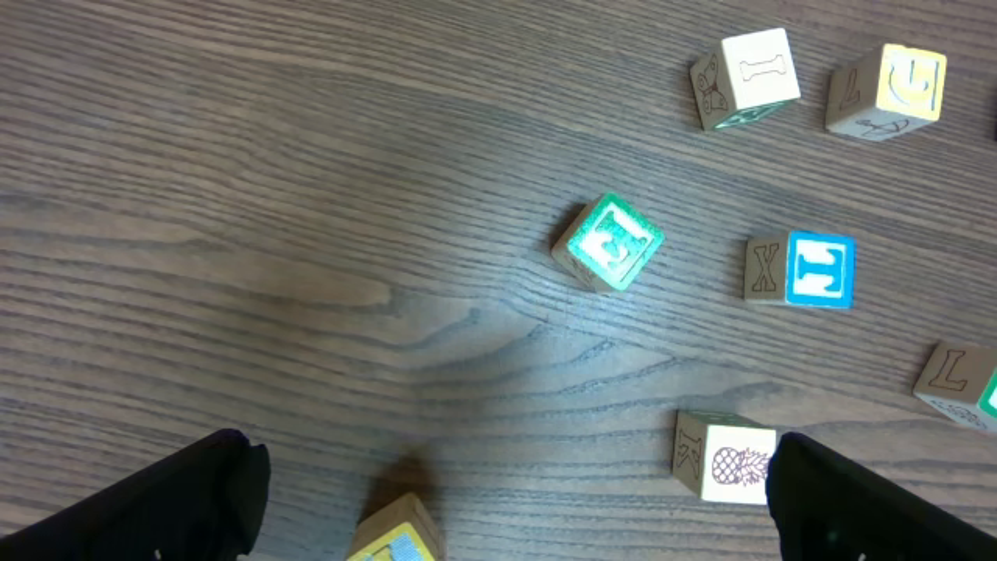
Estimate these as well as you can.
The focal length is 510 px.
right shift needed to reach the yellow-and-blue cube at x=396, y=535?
Nope
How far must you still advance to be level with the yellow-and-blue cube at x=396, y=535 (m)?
0.057
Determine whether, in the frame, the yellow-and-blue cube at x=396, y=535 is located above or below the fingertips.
Below
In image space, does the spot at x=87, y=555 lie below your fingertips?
Yep
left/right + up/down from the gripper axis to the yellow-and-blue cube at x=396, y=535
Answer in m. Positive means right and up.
-0.038, -0.097
